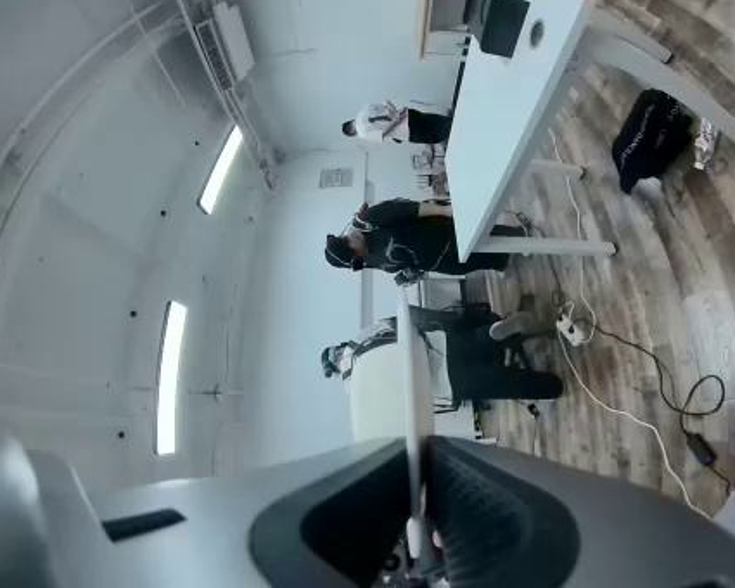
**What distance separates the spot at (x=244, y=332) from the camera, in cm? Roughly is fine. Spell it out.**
three hundred seventeen centimetres

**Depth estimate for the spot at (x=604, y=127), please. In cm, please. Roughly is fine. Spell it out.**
seventy-nine centimetres

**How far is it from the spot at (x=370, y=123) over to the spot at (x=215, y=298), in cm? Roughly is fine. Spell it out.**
two hundred fifty-six centimetres

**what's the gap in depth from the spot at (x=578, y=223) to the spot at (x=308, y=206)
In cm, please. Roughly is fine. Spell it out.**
two hundred seventy-one centimetres

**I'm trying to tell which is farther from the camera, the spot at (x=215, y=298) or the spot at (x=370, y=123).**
the spot at (x=215, y=298)

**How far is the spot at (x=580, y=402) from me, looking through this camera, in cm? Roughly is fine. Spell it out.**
one hundred three centimetres

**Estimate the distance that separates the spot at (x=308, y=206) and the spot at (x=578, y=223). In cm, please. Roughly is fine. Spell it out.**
three hundred forty-seven centimetres

